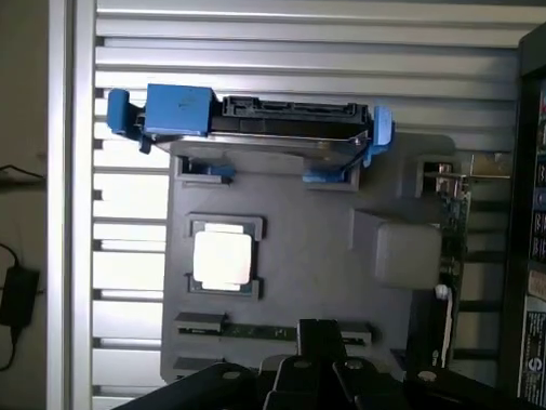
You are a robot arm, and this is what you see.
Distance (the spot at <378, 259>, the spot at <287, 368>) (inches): 3.7
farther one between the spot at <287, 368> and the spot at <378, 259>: spot at <378, 259>
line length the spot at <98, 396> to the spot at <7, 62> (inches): 46.8
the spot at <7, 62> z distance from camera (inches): 47.5
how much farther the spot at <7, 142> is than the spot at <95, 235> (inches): 34.0
